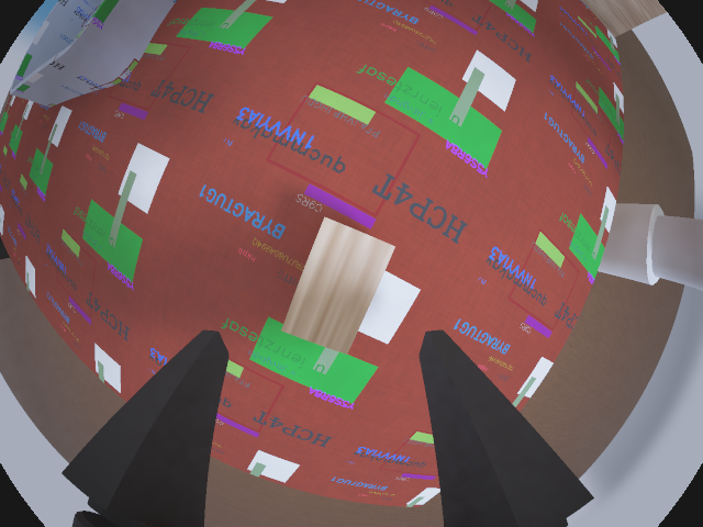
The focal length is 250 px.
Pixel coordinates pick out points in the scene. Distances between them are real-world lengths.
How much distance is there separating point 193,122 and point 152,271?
0.088m

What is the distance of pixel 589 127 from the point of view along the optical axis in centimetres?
11.7

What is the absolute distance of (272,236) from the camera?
116mm

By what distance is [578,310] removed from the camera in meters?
0.139

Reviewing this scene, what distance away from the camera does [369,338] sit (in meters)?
0.128

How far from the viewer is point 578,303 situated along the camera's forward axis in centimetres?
13.8

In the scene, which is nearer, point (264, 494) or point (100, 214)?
point (100, 214)

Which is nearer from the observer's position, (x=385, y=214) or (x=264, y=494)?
(x=385, y=214)

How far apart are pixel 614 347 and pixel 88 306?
2.400 metres

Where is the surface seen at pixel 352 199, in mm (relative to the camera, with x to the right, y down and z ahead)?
(0, -30, 116)

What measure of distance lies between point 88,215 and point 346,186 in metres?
0.181

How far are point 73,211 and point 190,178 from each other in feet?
0.406

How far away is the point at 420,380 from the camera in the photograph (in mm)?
135

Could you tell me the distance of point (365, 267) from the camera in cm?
8.6

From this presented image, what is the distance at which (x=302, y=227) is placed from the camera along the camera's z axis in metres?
0.117

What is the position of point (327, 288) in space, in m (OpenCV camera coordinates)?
(-0.008, 0.008, 0.086)

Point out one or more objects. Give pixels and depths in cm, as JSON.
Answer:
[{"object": "block", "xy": [336, 286], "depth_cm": 8.6}]
